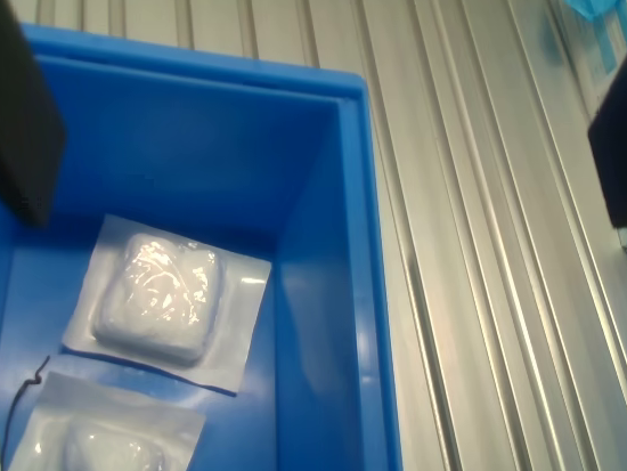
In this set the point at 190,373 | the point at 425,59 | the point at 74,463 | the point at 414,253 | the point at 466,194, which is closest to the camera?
the point at 74,463

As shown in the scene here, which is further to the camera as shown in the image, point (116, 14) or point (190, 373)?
point (116, 14)

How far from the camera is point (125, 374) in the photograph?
326mm

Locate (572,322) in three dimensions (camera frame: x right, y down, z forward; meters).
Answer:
(0.155, 0.052, 0.421)

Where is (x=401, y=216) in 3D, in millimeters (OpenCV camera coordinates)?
(53, -12, 418)

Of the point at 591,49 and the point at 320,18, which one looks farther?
the point at 591,49

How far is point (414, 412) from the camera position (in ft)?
1.199

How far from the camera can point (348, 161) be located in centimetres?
27.0

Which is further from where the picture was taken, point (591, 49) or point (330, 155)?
point (591, 49)

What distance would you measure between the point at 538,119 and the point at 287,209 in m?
0.230

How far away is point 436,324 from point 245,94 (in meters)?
0.185

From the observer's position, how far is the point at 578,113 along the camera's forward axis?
50.3cm

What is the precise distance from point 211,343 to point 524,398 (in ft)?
0.588

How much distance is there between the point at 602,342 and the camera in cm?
42.0

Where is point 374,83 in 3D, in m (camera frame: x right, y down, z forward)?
(0.040, -0.100, 0.458)

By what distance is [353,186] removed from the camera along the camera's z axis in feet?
0.873

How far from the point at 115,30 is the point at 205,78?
0.583ft

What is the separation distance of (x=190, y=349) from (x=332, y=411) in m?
0.089

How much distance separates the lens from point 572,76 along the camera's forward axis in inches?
20.40

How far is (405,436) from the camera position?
14.10 inches

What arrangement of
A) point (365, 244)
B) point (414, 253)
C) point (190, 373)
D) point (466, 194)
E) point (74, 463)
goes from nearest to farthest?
point (365, 244) < point (74, 463) < point (190, 373) < point (414, 253) < point (466, 194)

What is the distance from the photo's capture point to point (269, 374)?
1.138 feet

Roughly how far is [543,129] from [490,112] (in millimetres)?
40
